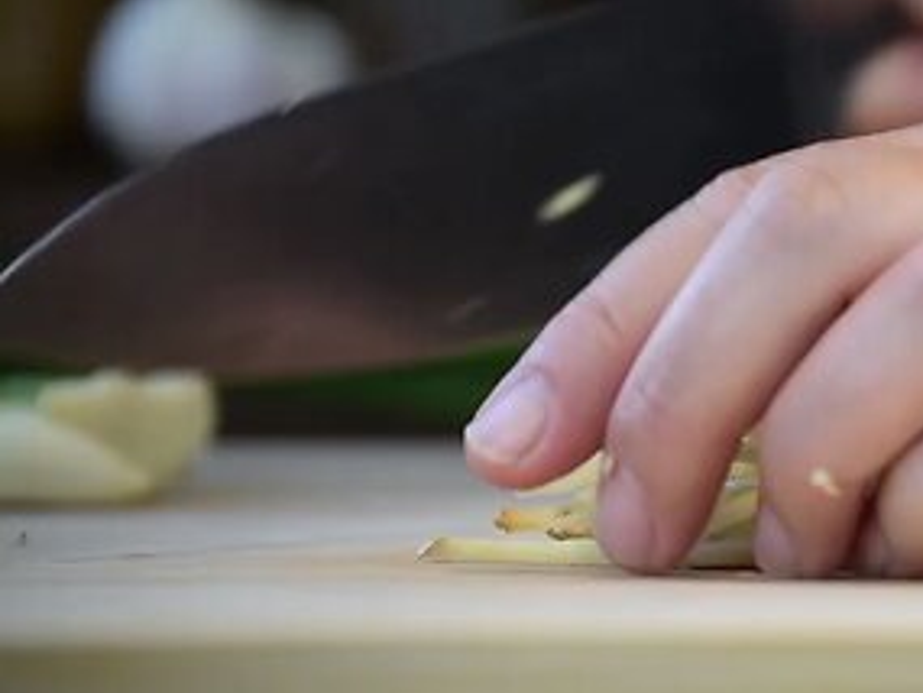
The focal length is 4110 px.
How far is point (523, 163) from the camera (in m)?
0.448
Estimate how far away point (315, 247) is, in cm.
43.5
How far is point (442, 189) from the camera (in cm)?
44.5
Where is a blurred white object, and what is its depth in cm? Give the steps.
Location: (205, 53)
Edges: (89, 89), (328, 17)
Apparent size = sqrt((328 - 89)^2 + (89 - 17)^2) = 250 px
Physical size ≈ 5.2 cm
Distance from the camera = focal length * physical size / apparent size = 4110 * 5.2 / 250 = 85.5 cm
